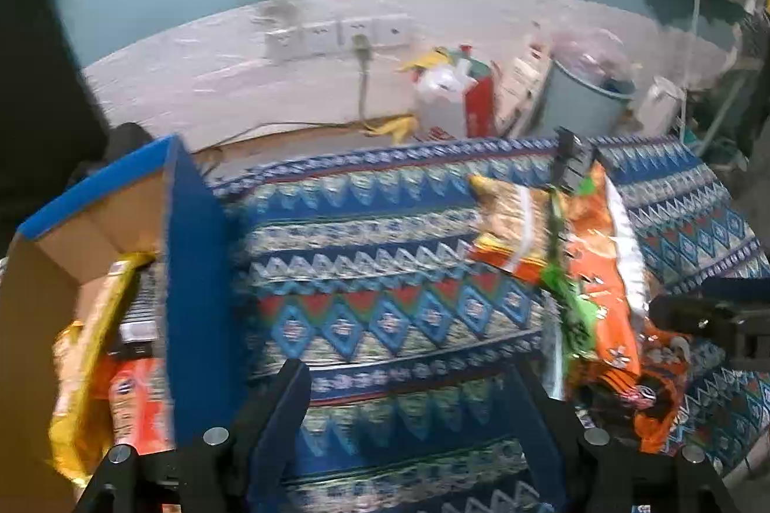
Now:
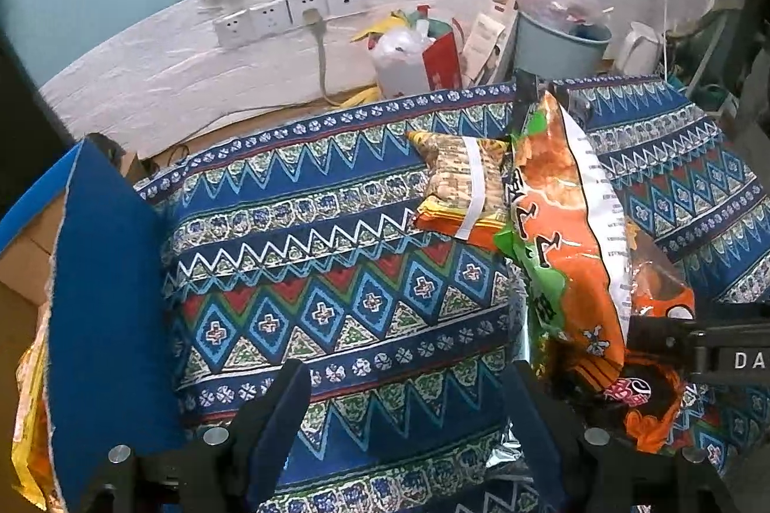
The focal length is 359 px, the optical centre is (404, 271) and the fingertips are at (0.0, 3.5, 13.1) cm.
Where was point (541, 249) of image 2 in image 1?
[582, 286]
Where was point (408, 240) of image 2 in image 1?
[463, 268]
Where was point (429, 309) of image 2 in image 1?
[478, 327]
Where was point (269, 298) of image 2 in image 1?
[342, 304]
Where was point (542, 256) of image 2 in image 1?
[582, 291]
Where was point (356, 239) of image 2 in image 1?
[419, 262]
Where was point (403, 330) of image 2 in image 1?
[458, 343]
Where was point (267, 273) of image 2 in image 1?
[340, 283]
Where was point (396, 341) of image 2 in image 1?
[451, 351]
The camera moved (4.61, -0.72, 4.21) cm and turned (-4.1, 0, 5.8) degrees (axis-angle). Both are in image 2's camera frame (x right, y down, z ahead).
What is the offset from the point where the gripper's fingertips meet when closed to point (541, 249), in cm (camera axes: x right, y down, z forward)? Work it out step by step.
Same point in image 1: (582, 286)
Lens distortion: too large to triangulate
Estimated depth ≈ 17.3 cm
Right of the camera ≈ 7.0 cm
Down from the camera ≈ -1.1 cm
Offset = (right, down, depth) - fingertips = (7.0, -1.1, 17.3) - (0.0, 3.5, 13.1) = (7.0, -4.6, 4.2) cm
Is that point where the fingertips would close? no
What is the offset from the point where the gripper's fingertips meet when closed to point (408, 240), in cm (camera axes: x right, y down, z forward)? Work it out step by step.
Same point in image 1: (463, 268)
Lens distortion: small
Corrected for the turn = (463, 268) rotated by (4.1, 0, -5.8) degrees = (461, 236)
Disparity in x = 461 - 408 = 53 px
Pixels from centre = 461 - 404 = 57 px
Depth = (focal length × move right - pixels from centre × move ahead) / disparity = (359 × 4.61 - 57 × 4.21) / 53 = (1654.99 - 239.97) / 53 = 1415.02 / 53 = 26.7 cm
Right of the camera = (x - centre x) × depth / focal length = (408 - 404) × 26.7 / 359 = 0.3 cm
Down from the camera = (y - centre y) × depth / focal length = (240 - 271) × 26.7 / 359 = -2.3 cm
Offset = (right, down, depth) - fingertips = (0.3, -2.3, 26.7) - (0.0, 3.5, 13.1) = (0.3, -5.8, 13.6) cm
Is that point where the fingertips would close? no
